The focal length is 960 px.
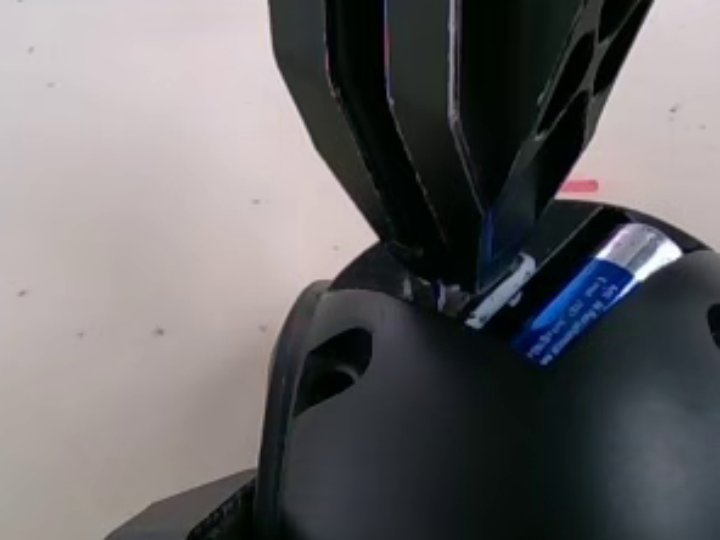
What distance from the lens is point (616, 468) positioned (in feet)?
0.262

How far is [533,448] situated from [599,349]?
0.045ft

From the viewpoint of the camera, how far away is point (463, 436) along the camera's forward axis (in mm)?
85

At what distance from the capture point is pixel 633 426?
0.271 ft

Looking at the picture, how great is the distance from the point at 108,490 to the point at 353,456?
44 millimetres

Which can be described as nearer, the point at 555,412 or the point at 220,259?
the point at 555,412

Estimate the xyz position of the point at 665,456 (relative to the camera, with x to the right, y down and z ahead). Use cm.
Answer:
(2.7, 1.6, 8.0)

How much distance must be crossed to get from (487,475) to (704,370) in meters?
0.023

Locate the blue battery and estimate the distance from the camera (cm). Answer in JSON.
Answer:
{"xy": [589, 290], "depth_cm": 10.0}

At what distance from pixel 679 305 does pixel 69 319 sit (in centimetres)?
8.4

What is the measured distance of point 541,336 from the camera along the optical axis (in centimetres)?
9.7

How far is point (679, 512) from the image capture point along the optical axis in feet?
0.253

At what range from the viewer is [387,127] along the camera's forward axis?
0.295 feet

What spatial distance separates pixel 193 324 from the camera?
132 millimetres

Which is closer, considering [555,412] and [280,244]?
[555,412]

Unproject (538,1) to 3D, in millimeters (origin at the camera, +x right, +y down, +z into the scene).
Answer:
(14, -20, 76)

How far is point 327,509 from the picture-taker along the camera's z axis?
0.084 metres
